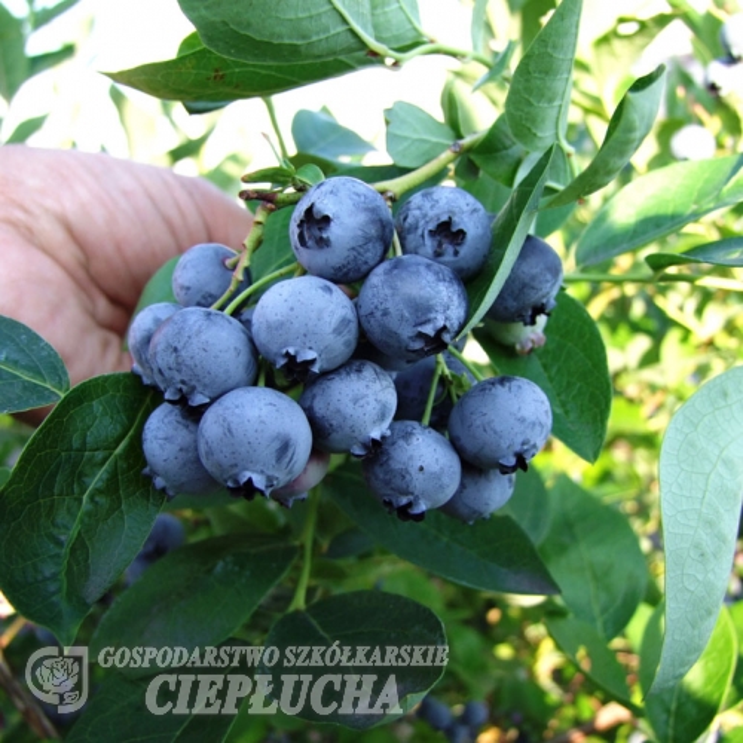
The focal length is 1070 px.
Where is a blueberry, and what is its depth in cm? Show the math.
Pixel: (254, 440)
Endpoints: (198, 439), (311, 442)
Apparent size = √((311 − 198)² + (442 − 439)²) = 113 px
True size ≈ 1.7 cm
Depth = focal length × true size ÷ apparent size = 1070 × 1.7 ÷ 113 = 16.1 cm
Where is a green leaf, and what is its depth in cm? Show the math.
Pixel: (231, 78)
Endpoints: (115, 80), (379, 63)
Apparent size = √((379 − 115)² + (80 − 63)²) = 265 px
True size ≈ 4.8 cm
Depth = focal length × true size ÷ apparent size = 1070 × 4.8 ÷ 265 = 19.4 cm
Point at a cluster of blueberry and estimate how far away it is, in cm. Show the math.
Pixel: (346, 361)
Endpoints: (144, 382), (549, 311)
Apparent size = √((549 − 144)² + (382 − 311)²) = 411 px
True size ≈ 6.5 cm
Depth = focal length × true size ÷ apparent size = 1070 × 6.5 ÷ 411 = 16.9 cm
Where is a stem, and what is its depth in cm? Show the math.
Pixel: (388, 185)
Endpoints: (239, 196), (483, 137)
Apparent size = √((483 − 239)² + (196 − 137)²) = 251 px
True size ≈ 4.4 cm
Depth = focal length × true size ÷ apparent size = 1070 × 4.4 ÷ 251 = 18.8 cm
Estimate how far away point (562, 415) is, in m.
0.20
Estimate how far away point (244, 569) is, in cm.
21.3
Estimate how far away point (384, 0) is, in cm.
19.2
